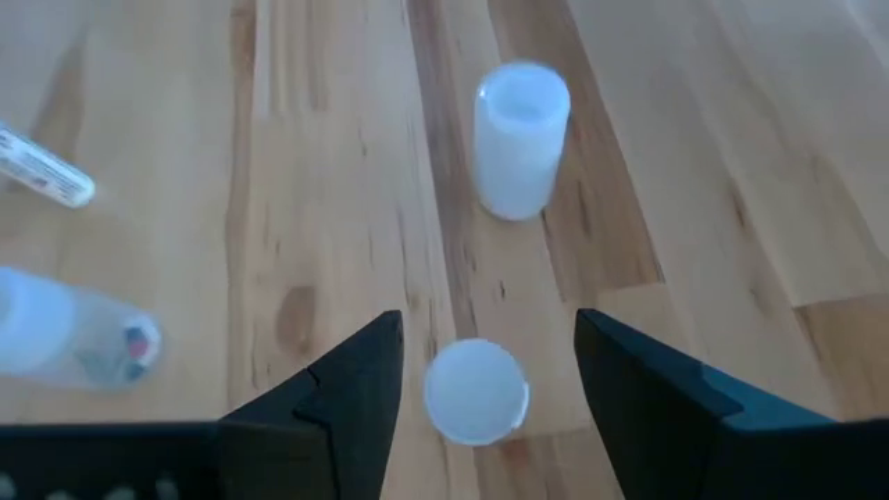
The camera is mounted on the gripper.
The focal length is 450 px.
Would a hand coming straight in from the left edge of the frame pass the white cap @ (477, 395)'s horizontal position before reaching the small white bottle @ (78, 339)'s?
No.

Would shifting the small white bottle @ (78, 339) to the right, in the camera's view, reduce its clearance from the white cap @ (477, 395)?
Yes.

